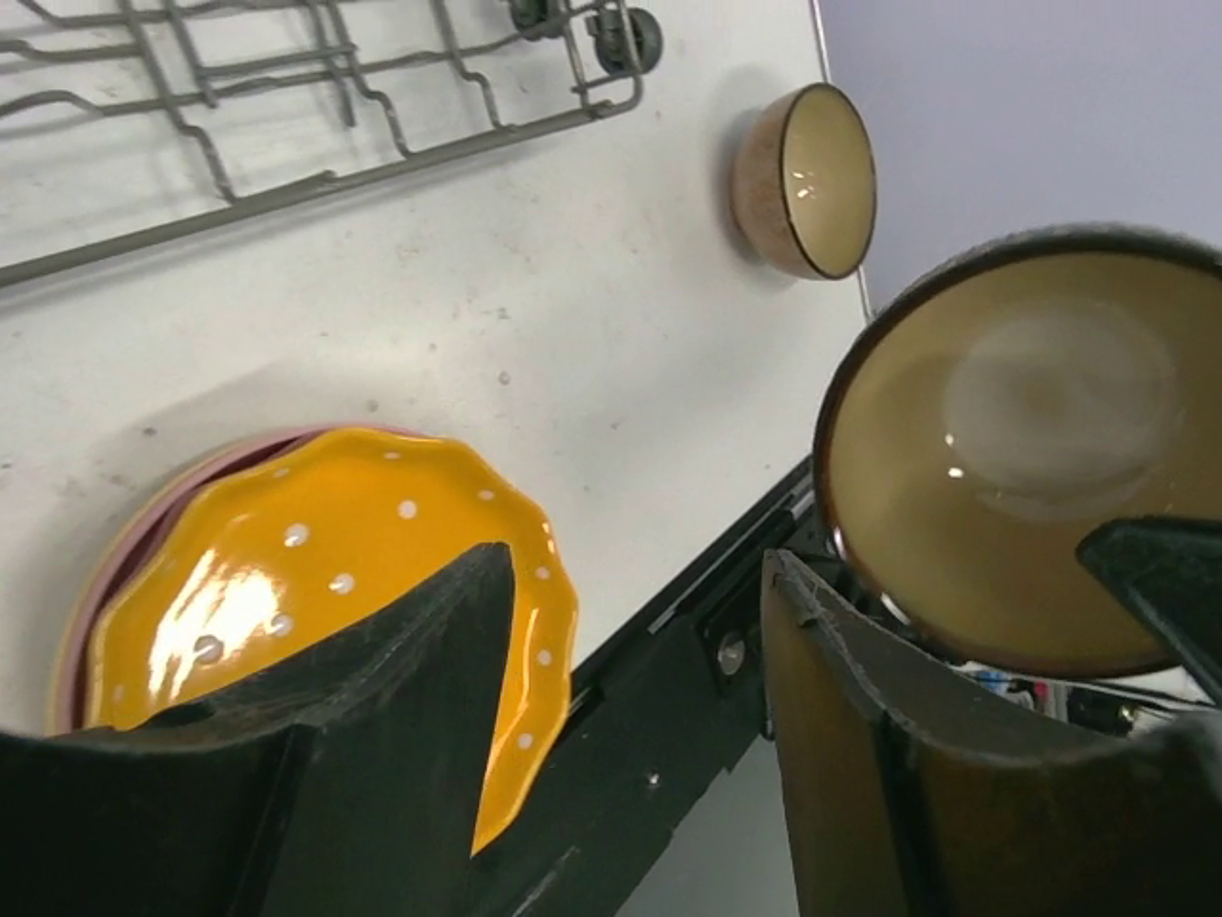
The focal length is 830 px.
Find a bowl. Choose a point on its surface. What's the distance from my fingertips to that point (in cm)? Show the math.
Where the fingertips would meet: at (635, 562), depth: about 14.9 cm
Bowl: at (806, 167), depth: about 59.1 cm
Ahead = object depth - fingertip depth = 59.1 - 14.9 = 44.2 cm
Right of the fingertips: about 10.8 cm
Down from the fingertips: about -23.3 cm
Straight-line distance = sqrt(ahead^2 + right^2 + down^2) = sqrt(44.2^2 + 10.8^2 + (-23.3)^2) = 51.1 cm
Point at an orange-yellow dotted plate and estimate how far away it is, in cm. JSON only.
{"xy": [306, 539], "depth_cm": 30.9}
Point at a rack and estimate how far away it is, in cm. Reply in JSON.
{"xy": [29, 176], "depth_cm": 27.8}
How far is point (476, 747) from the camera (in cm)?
12.1
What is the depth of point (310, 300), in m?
0.356
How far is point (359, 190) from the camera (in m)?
0.371
